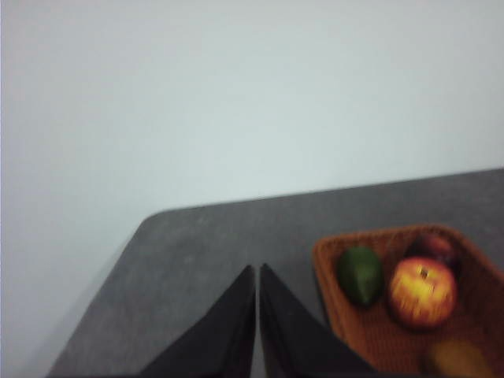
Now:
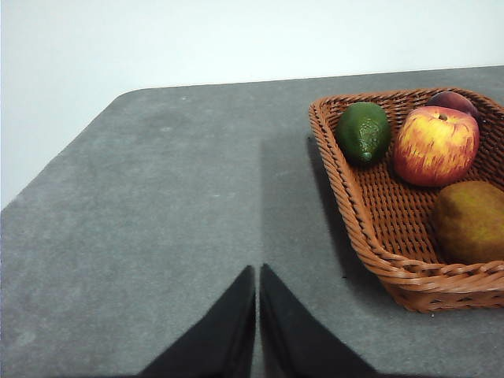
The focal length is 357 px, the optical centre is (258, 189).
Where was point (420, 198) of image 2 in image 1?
[415, 340]
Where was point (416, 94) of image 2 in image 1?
[403, 233]
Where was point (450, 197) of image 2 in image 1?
[435, 358]
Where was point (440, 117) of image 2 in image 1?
[422, 272]
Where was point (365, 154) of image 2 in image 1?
[364, 299]
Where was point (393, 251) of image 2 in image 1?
out of view
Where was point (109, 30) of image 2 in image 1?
[136, 167]
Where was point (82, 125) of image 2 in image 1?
[110, 245]
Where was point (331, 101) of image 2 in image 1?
[331, 243]
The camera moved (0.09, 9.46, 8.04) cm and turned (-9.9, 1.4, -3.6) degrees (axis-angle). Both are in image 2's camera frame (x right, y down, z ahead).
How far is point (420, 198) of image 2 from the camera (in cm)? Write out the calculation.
Match in image 1: (415, 340)
Lens distortion: small
With the camera's turn undone = (415, 340) rotated by (9.9, -1.4, 3.6) degrees = (389, 279)
Disparity in y = 279 - 198 = 81 px
Pixels from centre = 279 - 189 = 90 px
Depth = (focal length * move down - pixels from centre * move ahead) / disparity = (357 * 9.46 - 90 * 8.04) / 81 = (3377.22 - 723.6) / 81 = 2653.62 / 81 = 32.8 cm
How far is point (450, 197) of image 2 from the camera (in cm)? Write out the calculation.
Match in image 1: (435, 358)
Lens distortion: small
With the camera's turn undone = (435, 358) rotated by (9.9, -1.4, 3.6) degrees = (405, 296)
Disparity in y = 296 - 197 = 99 px
Pixels from centre = 296 - 189 = 107 px
Depth = (focal length * move down - pixels from centre * move ahead) / disparity = (357 * 9.46 - 107 * 8.04) / 99 = (3377.22 - 860.28) / 99 = 2516.94 / 99 = 25.4 cm
